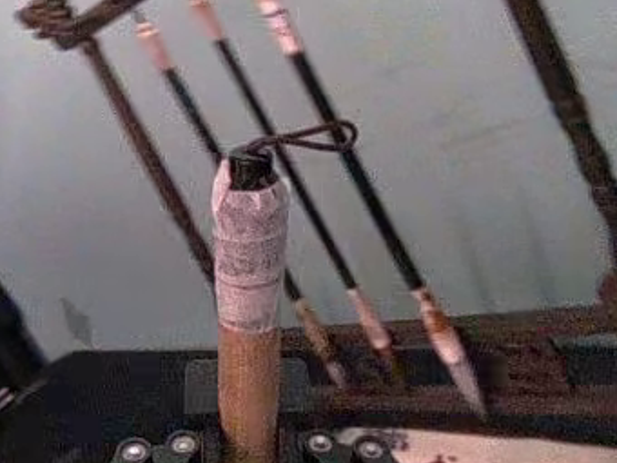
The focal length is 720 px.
Is it the case that the surface at (552, 122) is closer to the camera than the surface at (242, 315)? Answer in JSON. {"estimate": false}
What is the distance between the camera and the surface at (260, 46) (cm)? Answer in JSON. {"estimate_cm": 51.3}
Say the depth of the surface at (577, 122). (Unit: cm) Answer in JSON. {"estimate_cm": 30.1}
Estimate how far from the lens the surface at (541, 235) is. (Unit: cm) Answer in JSON. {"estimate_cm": 48.6}
Camera-to-surface at (86, 220) range (cm)? Answer in JSON. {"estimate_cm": 78.7}
i need the depth for the surface at (463, 158)
(Unit: cm) Answer in JSON. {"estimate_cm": 48.1}
From the surface at (552, 122), how far is the surface at (541, 235) (cm)? Answer in JSON. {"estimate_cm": 8.4}
